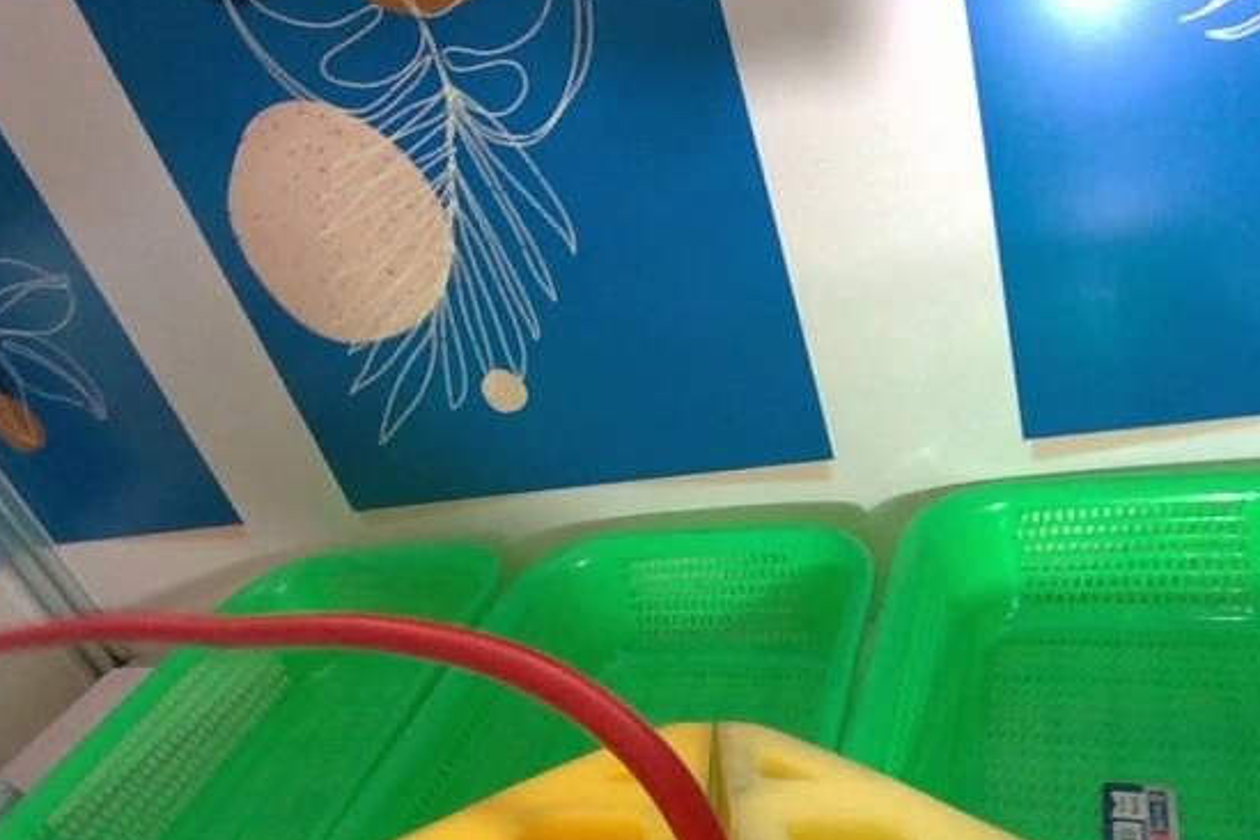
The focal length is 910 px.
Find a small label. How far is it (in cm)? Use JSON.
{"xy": [1139, 813], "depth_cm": 46.3}
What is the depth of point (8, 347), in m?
0.762
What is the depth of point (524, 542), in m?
0.732
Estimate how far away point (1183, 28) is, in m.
0.438
